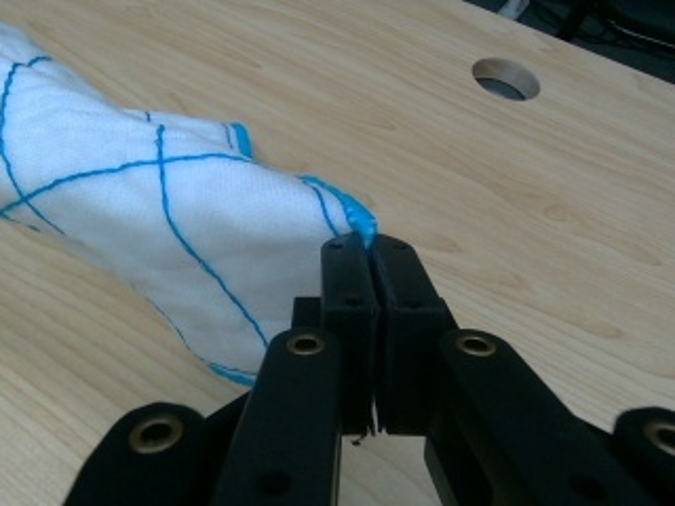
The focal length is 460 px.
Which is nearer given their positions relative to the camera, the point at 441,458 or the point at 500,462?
the point at 500,462

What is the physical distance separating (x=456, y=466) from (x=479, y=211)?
200 mm

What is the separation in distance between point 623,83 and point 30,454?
16.75 inches

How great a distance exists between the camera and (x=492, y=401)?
6.1 centimetres

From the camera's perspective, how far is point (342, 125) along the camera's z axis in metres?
0.277

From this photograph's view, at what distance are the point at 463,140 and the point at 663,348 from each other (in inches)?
6.00

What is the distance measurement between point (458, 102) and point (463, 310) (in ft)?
0.519

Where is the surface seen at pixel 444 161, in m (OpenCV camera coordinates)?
(0.062, -0.054, 0.272)

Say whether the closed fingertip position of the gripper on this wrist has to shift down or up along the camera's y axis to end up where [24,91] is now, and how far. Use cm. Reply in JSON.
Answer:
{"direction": "up", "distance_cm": 5.4}

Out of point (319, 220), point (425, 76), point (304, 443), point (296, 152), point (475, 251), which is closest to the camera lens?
point (304, 443)

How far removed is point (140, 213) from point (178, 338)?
86 mm

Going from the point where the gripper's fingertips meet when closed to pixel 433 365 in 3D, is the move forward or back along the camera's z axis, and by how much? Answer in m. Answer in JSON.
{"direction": "back", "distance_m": 0.037}

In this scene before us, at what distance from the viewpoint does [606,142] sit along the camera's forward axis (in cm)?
30.6

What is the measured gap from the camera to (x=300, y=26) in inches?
13.12

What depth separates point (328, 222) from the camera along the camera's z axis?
0.113 m

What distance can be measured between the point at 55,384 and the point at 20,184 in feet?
0.285

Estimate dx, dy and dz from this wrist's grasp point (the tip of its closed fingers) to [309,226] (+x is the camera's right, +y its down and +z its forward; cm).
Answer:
(-1.1, -1.3, -0.1)

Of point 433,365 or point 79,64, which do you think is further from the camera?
point 79,64

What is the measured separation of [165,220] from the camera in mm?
114

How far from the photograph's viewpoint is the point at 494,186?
0.874 ft

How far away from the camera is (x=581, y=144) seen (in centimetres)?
30.0

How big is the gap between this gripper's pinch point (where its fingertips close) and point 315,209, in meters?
0.020

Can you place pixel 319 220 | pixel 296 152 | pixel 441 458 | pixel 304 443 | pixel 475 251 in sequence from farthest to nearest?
pixel 296 152 → pixel 475 251 → pixel 319 220 → pixel 441 458 → pixel 304 443

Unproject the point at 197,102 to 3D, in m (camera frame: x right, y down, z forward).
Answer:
(-0.084, -0.090, 0.270)

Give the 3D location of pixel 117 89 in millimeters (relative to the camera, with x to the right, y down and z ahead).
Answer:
(-131, -98, 267)

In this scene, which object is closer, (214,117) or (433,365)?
(433,365)

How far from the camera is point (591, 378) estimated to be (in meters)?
0.206
